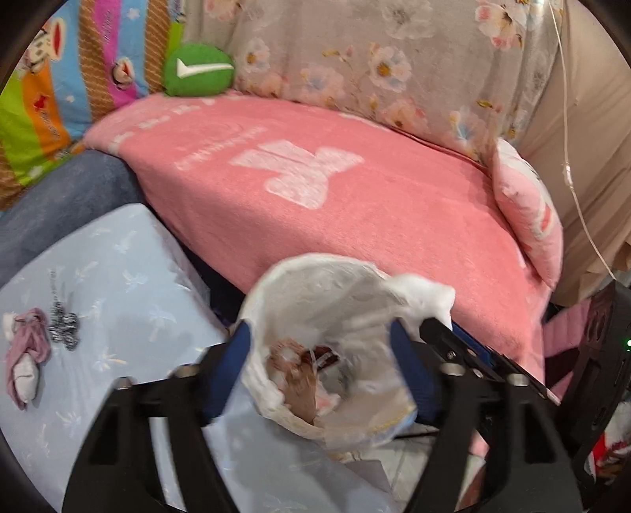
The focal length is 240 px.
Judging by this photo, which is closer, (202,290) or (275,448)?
(275,448)

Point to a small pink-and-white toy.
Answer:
(25, 351)

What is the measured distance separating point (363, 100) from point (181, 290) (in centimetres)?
86.1

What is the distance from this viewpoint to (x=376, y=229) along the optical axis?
0.380 m

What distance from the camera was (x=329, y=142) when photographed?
0.581m

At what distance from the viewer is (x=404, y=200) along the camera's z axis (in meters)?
0.458

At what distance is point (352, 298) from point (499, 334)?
0.262m

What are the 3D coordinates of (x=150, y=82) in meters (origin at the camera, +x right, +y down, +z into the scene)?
(-0.755, -0.779, 0.655)

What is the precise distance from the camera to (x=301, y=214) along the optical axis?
1.205 ft

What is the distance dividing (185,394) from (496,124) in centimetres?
95.7

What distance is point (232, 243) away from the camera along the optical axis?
1.440ft

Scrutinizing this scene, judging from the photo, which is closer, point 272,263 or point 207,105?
point 272,263

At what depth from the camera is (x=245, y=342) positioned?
0.109 m

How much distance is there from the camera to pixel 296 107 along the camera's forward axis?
2.581ft

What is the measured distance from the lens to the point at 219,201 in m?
0.389

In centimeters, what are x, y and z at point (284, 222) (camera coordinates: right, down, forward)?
(-5.5, -5.4, 36.4)

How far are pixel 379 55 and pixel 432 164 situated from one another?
1.441 ft

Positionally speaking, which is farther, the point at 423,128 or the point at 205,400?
the point at 423,128
